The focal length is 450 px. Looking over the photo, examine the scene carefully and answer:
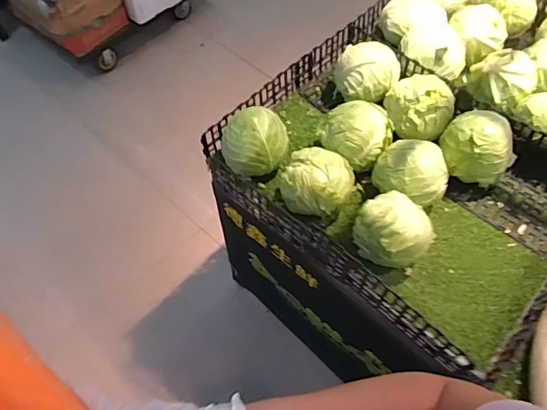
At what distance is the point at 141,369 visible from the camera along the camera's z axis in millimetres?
1461

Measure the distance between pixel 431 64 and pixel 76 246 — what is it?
1.320 metres

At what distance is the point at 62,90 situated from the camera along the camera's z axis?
6.491 ft

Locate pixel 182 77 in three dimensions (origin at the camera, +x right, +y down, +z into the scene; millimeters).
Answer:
(-413, -579, 2075)

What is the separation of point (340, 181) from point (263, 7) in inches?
65.64

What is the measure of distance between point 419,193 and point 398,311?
0.229 metres

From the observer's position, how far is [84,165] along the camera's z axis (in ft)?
5.973

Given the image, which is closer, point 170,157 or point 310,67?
point 310,67

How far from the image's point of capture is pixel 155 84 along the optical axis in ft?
6.753

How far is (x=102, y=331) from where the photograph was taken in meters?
1.492

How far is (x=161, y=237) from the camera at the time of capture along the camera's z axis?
174.2 cm

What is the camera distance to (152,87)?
204.9cm

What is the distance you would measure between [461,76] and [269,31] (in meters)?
1.257

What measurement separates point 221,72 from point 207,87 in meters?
0.105

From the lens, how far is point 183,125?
1.950 m

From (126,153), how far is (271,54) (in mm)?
777

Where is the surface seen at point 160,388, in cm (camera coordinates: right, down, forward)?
(-35.5, 58.0, 144.7)

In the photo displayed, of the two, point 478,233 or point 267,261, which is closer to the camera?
point 478,233

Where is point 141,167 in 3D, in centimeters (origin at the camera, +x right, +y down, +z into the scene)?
(-53.6, -15.3, 186.4)

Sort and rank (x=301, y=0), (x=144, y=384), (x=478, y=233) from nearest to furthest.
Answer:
(x=478, y=233) → (x=144, y=384) → (x=301, y=0)

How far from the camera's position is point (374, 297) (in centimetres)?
80.5

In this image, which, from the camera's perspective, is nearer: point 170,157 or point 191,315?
point 191,315

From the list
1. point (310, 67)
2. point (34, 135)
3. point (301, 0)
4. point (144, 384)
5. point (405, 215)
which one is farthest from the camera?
point (301, 0)
